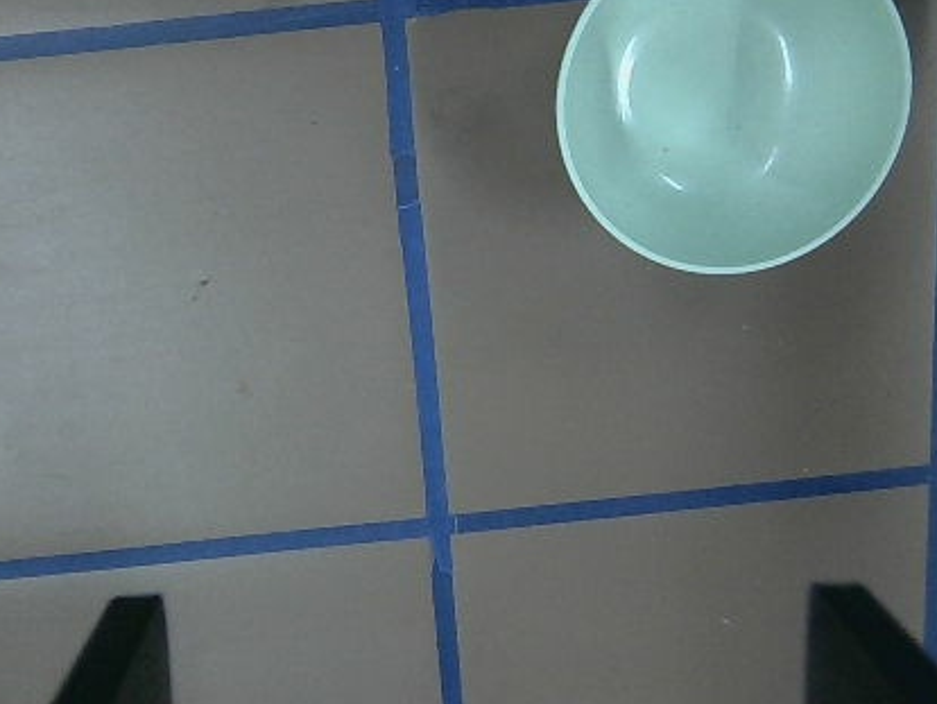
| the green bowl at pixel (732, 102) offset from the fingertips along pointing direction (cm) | 29.9 |
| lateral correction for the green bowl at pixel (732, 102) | right |
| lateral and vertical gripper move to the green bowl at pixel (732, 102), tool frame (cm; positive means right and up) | [12.7, 8.1] |
